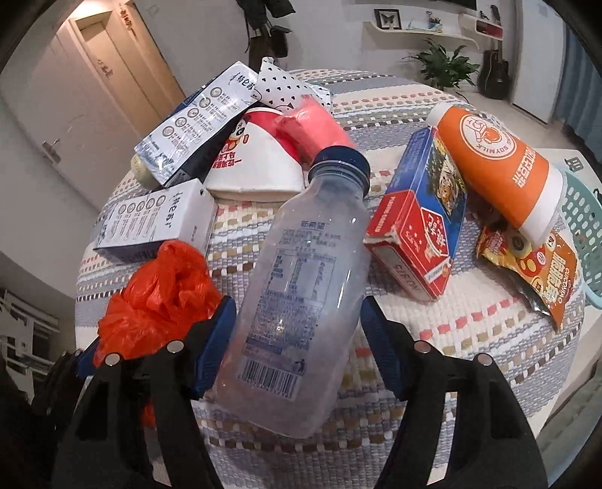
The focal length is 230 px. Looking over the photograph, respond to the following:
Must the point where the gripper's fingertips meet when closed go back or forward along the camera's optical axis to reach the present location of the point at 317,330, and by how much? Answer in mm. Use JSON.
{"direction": "back", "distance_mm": 42}

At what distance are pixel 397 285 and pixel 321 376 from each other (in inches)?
3.06

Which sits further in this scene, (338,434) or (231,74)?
(231,74)

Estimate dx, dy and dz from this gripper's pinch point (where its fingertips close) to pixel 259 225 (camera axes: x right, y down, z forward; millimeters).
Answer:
(-33, -52, 48)

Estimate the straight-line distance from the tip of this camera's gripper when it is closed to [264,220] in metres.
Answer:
0.079

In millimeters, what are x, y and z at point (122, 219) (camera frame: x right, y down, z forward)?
(-164, -24, 167)

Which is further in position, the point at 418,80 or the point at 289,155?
the point at 418,80

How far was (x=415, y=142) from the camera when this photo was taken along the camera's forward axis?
12.3 centimetres

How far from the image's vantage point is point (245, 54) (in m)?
1.167

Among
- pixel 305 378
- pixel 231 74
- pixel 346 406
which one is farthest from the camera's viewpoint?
pixel 231 74

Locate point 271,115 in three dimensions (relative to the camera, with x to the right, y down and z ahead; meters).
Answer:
(-0.023, -0.102, 0.162)

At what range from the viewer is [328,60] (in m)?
1.289

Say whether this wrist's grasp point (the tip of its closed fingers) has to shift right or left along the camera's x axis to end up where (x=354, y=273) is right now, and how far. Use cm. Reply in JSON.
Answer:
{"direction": "right", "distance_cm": 2.3}

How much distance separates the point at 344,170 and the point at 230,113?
0.379 feet

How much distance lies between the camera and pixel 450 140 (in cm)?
12.5

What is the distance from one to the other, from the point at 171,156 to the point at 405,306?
203 millimetres

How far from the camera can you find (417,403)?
4.8 centimetres

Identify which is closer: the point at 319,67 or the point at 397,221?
the point at 397,221

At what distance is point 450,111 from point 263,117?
14.6 centimetres

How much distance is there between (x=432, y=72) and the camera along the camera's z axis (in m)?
1.116

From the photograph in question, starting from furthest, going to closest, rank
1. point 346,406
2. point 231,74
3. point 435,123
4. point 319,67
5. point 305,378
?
point 319,67 → point 231,74 → point 435,123 → point 346,406 → point 305,378

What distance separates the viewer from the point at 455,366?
0.062 metres

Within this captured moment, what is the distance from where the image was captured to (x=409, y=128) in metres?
0.197

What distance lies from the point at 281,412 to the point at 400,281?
9.0 cm

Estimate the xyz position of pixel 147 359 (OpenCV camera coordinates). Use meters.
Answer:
(-0.057, 0.043, 0.065)

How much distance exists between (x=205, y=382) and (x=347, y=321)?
0.062 metres

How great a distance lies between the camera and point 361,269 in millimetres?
103
